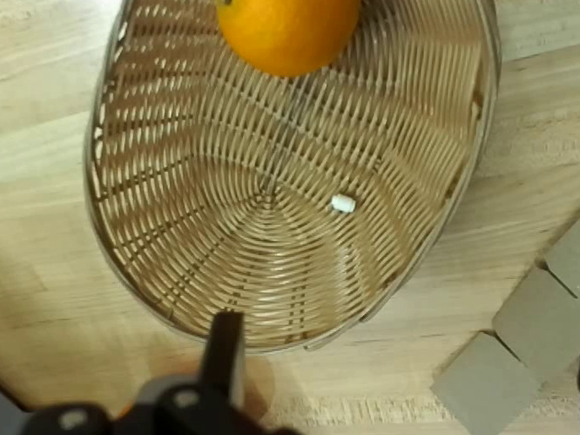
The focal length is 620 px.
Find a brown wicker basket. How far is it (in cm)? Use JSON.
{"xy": [226, 146], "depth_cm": 32.2}
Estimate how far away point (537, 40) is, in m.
0.266
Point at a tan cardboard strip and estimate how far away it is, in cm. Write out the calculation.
Location: (485, 387)
Edges: (454, 416), (515, 358)
Size in pixels = √((515 − 454)² + (416 − 358)²) = 84 px
True size ≈ 4.9 cm
Depth = focal length × true size / size in pixels = 620 × 4.9 / 84 = 36.2 cm
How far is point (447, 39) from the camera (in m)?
0.246
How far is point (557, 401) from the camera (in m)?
0.360
